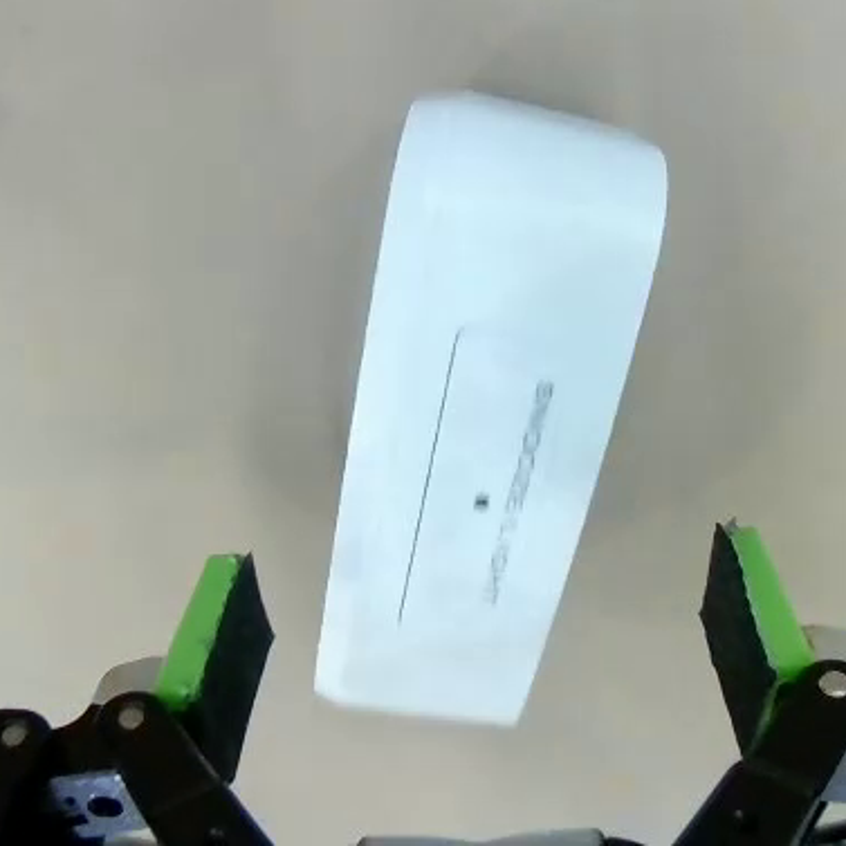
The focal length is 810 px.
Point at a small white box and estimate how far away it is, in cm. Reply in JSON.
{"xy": [497, 409], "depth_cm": 14.2}
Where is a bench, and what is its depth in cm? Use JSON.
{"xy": [151, 41], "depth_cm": 19.9}
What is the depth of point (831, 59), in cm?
18.2
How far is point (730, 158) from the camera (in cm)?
19.4
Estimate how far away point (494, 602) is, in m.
0.155
